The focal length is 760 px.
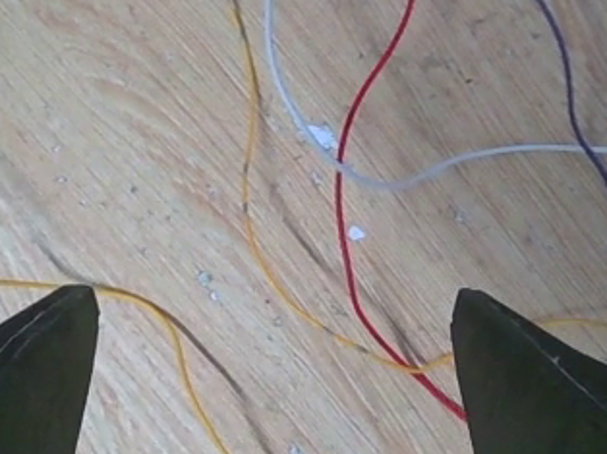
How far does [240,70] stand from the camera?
0.856ft

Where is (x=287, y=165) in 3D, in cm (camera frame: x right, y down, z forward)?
(-0.6, -2.1, 26.1)

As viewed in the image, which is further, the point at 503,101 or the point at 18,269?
the point at 18,269

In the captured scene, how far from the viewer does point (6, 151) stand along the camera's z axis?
0.274 meters

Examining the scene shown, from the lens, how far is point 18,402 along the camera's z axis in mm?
107

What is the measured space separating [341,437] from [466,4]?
15.3cm

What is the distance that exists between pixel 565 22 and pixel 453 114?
47mm

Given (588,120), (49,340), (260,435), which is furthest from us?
(260,435)

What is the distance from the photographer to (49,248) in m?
0.273

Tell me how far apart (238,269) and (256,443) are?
0.062m

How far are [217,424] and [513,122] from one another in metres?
0.145

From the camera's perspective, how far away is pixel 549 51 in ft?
0.812

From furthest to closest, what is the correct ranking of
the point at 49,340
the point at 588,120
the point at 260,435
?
the point at 260,435
the point at 588,120
the point at 49,340

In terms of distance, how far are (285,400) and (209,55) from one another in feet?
0.403

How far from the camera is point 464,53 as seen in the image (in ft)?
0.824

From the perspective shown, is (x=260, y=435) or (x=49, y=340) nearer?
(x=49, y=340)

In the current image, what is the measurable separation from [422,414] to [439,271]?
49 mm

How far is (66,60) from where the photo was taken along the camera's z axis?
0.882 ft

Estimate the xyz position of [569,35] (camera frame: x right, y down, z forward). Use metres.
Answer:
(0.087, -0.062, 0.246)

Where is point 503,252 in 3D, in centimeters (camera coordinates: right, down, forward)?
(6.6, 0.8, 25.3)

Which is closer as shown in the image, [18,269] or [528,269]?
[528,269]

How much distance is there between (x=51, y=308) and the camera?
12.9cm

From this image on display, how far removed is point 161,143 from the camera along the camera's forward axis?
266mm
